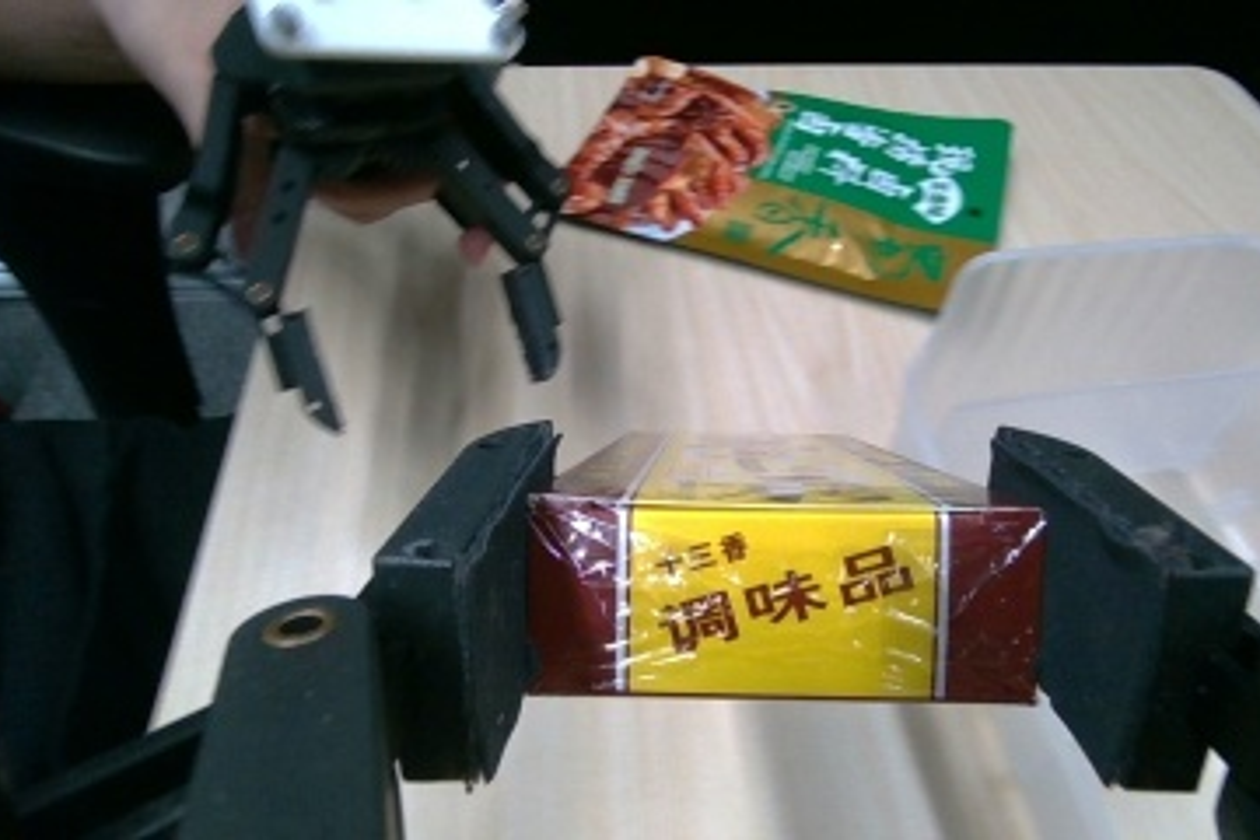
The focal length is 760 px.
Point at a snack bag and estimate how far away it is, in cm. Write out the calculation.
Location: (841, 194)
Opposite edges: (583, 145), (999, 221)
Apparent span = √((999 − 583)² + (221 − 145)²) = 423 px
True span ≈ 22.8 cm
Distance = focal length × true span ÷ apparent span = 760 × 22.8 ÷ 423 = 41.0 cm
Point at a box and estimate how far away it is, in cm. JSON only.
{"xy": [764, 565], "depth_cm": 7.2}
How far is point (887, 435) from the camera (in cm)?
32.1
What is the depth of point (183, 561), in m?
0.33
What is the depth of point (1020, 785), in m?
0.24
